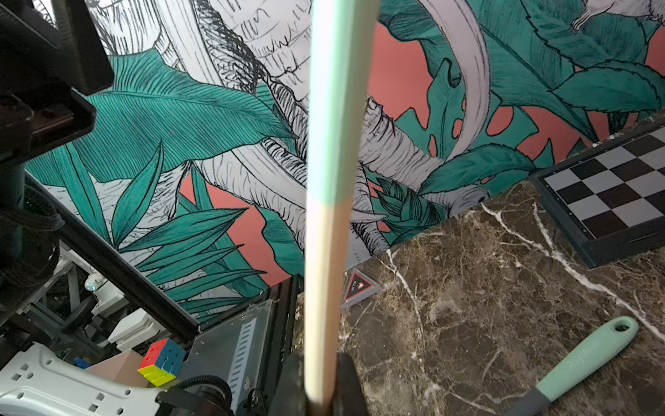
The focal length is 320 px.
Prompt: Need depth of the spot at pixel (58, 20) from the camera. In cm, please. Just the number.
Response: 13

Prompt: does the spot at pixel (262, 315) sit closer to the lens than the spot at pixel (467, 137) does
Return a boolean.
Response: false

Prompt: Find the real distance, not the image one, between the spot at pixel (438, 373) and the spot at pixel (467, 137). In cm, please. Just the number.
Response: 32

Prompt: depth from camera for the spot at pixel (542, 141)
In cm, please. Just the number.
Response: 52

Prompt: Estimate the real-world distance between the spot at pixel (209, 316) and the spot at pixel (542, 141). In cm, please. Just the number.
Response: 72

